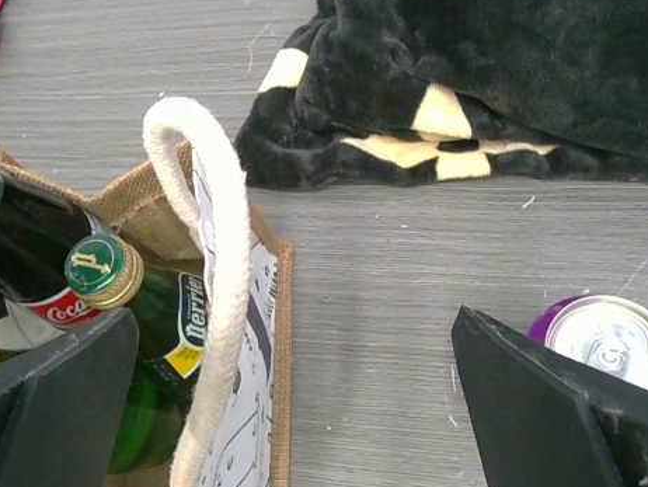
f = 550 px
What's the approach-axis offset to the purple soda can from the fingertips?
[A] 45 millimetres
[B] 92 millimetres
[A] 45 millimetres

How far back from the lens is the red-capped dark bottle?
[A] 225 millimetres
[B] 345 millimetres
[A] 225 millimetres

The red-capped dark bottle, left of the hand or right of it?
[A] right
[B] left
[B] left

